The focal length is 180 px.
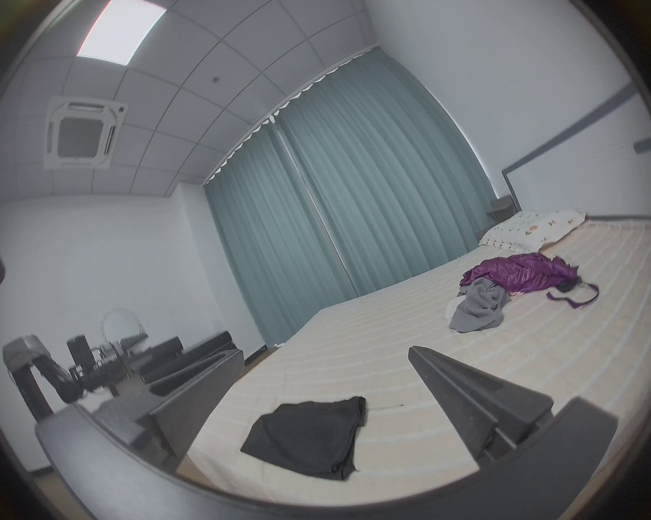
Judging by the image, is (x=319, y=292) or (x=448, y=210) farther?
(x=319, y=292)

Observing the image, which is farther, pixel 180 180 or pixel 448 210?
pixel 180 180

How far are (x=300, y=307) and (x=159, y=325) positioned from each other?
1.815 metres

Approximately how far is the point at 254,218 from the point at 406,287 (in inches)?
77.94

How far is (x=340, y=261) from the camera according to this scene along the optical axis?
6.272ft

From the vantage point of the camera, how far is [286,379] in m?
0.665

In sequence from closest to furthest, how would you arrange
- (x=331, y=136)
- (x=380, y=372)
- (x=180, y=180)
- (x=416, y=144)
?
(x=380, y=372) < (x=416, y=144) < (x=331, y=136) < (x=180, y=180)

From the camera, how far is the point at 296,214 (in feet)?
6.654

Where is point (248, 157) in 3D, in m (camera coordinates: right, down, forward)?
(-1.059, -1.429, 2.186)

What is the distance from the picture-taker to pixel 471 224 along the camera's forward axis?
139.4 cm

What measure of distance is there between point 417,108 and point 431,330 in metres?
2.005

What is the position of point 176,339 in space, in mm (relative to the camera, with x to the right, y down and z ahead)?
(-1642, 877, 1526)

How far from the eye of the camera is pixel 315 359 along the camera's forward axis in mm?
757

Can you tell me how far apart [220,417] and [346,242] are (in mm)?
1698

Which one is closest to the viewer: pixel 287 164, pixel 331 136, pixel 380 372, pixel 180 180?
pixel 380 372

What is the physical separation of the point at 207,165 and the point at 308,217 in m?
1.914

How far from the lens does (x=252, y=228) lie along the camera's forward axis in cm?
228.8

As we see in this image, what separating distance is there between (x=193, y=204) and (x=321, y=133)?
2.147 m

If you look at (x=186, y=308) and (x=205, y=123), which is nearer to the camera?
(x=205, y=123)

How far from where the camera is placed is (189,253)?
2.231 metres

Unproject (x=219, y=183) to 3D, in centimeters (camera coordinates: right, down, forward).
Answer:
(-165.9, -120.5, 246.3)

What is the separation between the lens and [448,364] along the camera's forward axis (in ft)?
0.204

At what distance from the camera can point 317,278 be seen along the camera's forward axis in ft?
6.677
